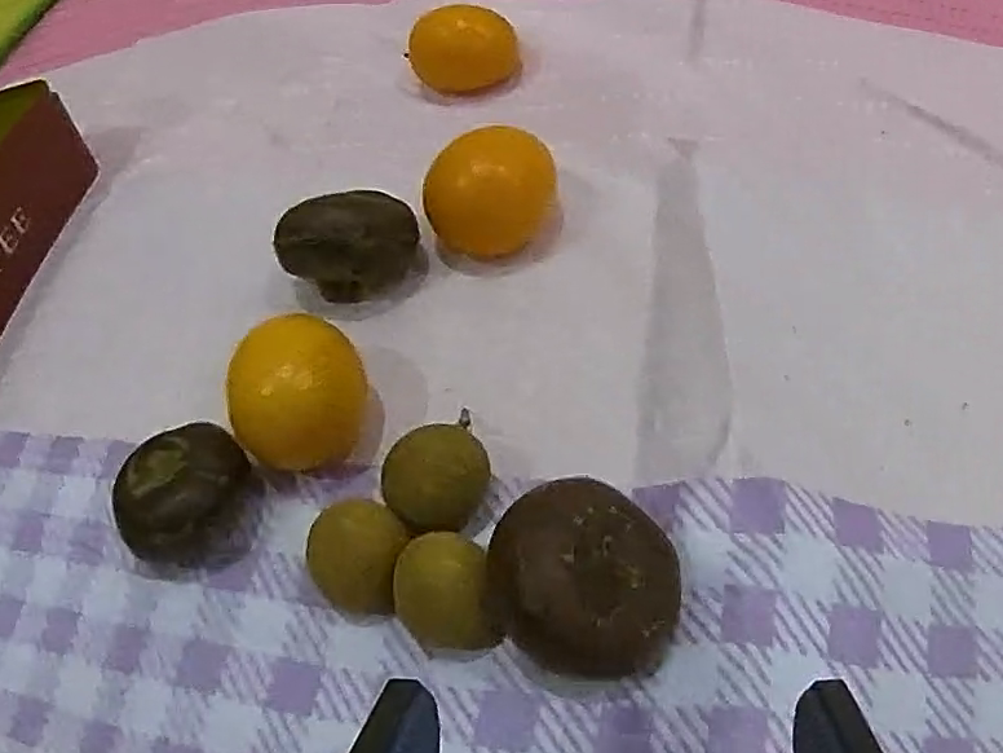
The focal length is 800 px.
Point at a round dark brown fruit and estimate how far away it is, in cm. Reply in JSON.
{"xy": [580, 575], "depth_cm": 15.5}
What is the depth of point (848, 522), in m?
0.181
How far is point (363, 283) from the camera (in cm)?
21.5
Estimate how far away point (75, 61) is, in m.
0.332
